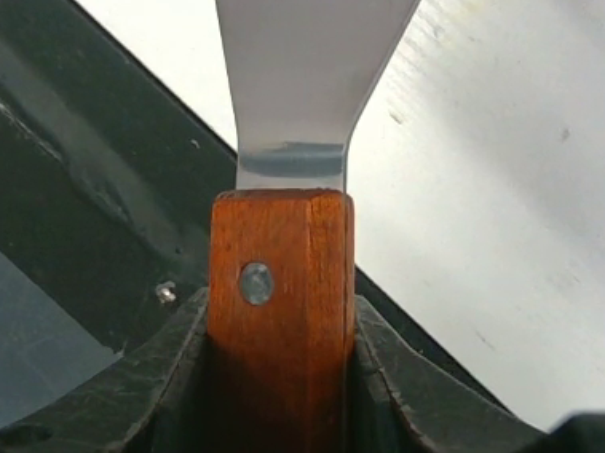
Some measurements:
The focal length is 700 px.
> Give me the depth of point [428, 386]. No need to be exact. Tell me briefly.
I'd say 4 in.
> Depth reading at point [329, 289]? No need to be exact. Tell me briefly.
Around 4 in.
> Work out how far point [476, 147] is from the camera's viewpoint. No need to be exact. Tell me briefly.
I'd say 10 in.
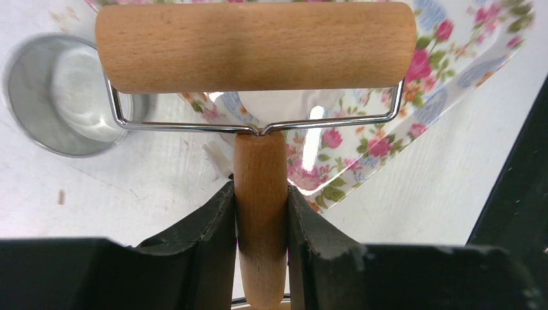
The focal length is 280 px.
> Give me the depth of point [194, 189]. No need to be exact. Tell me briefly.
I'd say 8 in.
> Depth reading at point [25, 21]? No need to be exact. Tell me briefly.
Around 7 in.
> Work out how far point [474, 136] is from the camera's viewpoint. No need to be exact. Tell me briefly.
I'd say 9 in.
